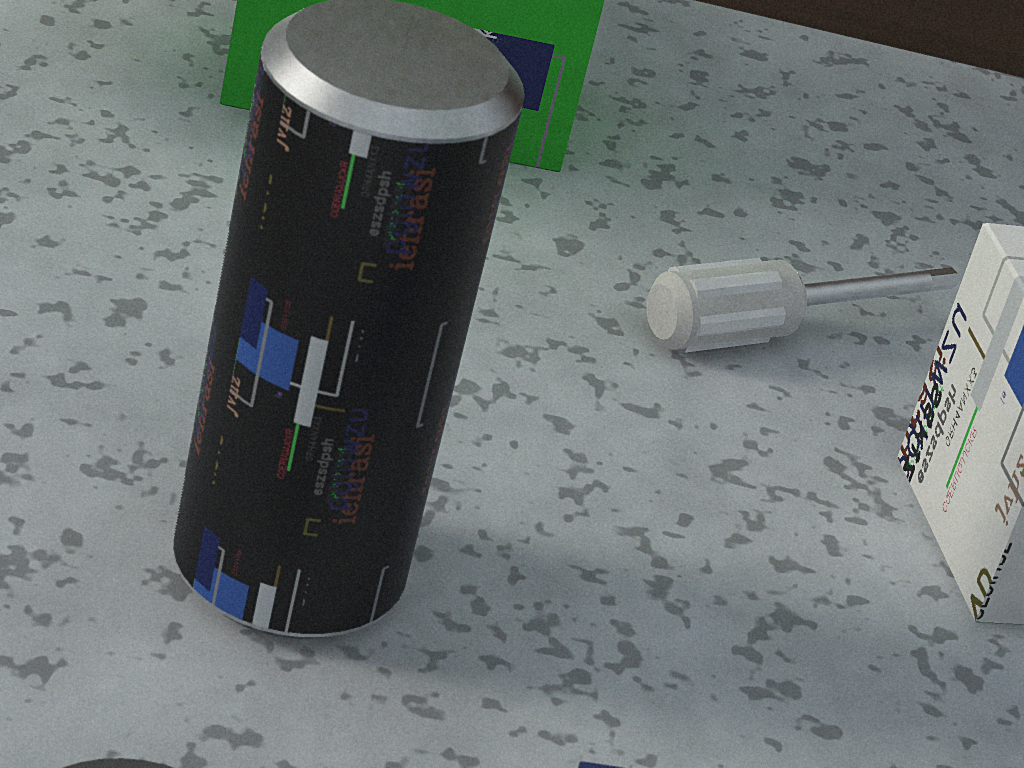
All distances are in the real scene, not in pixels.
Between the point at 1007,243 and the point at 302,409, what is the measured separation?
7.70 inches

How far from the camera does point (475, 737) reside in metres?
0.562

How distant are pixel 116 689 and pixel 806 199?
1.047 feet

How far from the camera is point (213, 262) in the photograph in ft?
2.276

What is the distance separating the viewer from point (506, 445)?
2.144 ft

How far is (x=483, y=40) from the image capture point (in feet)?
1.748

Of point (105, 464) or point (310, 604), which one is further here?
point (105, 464)

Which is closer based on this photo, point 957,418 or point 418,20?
point 418,20

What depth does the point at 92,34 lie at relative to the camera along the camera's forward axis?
782mm

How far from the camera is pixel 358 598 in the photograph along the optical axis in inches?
22.45

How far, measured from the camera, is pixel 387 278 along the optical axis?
0.520m

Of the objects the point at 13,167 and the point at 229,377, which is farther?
the point at 13,167

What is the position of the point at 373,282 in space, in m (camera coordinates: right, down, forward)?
(-0.027, -0.020, 0.520)

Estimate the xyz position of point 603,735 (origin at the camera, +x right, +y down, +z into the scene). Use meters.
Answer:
(0.020, 0.076, 0.572)

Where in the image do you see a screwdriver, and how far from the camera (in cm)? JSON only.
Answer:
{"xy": [758, 300], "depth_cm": 70.2}

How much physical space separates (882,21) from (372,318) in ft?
1.875

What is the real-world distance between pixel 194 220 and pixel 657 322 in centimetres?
12.8

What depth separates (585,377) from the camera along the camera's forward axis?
68.6 centimetres
